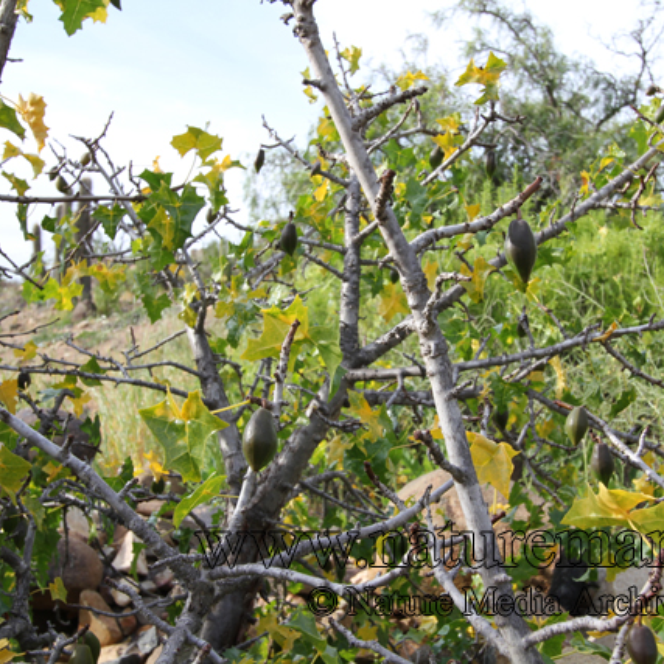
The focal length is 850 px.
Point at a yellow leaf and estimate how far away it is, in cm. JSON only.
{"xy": [492, 462], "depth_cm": 59.1}
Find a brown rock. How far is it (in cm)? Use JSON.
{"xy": [76, 566], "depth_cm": 130.1}
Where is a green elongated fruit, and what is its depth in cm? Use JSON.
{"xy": [521, 248], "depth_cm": 59.0}
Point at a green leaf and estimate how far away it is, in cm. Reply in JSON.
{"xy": [184, 434], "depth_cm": 59.3}
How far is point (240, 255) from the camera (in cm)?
96.3
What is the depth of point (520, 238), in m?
0.591
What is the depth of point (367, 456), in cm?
87.3
